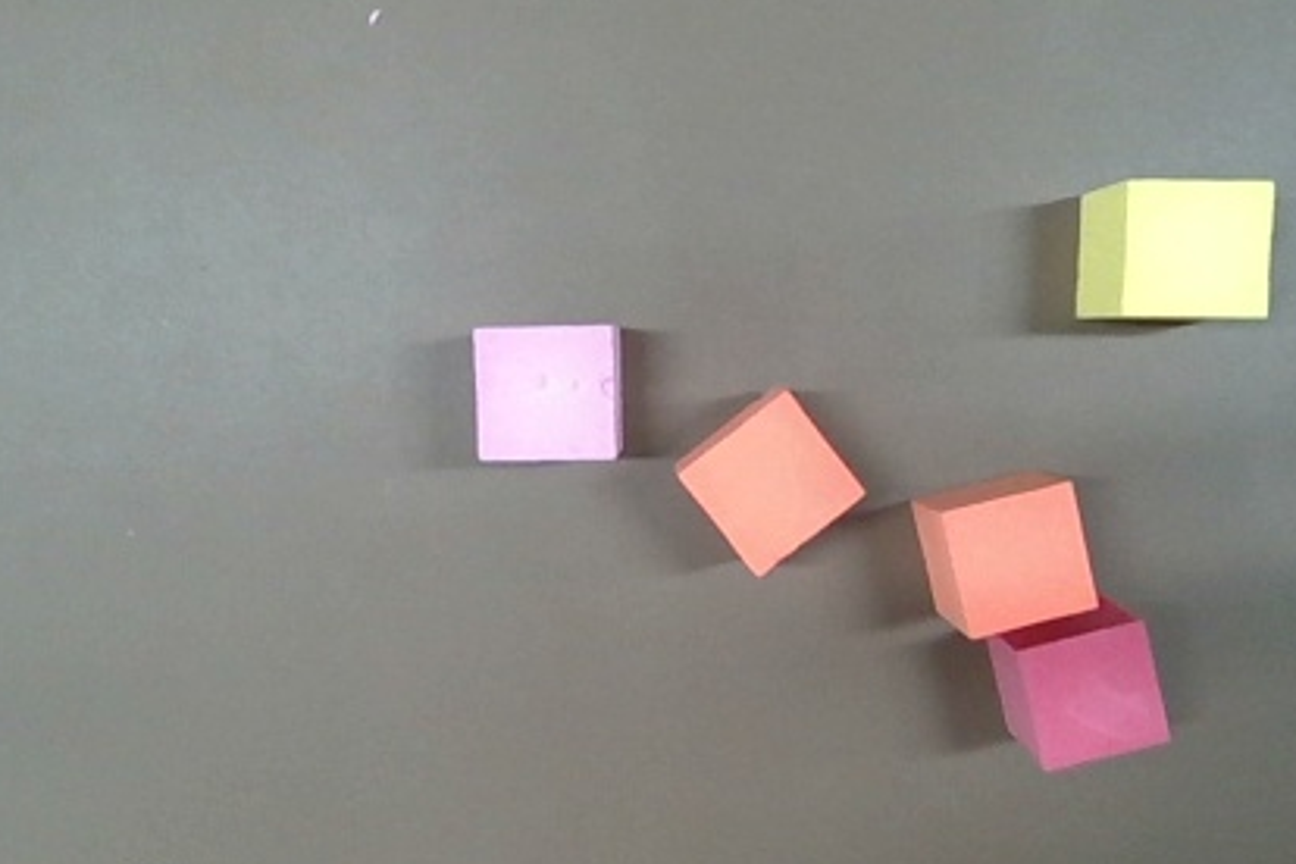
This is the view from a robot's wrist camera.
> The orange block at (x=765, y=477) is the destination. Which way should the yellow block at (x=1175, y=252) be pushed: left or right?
left
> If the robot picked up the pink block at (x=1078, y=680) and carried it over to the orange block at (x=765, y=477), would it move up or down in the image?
up
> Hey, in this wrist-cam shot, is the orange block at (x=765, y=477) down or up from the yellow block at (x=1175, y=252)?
down
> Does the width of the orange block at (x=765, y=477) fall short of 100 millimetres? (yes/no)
yes
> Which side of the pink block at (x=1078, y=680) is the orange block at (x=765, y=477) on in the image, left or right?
left
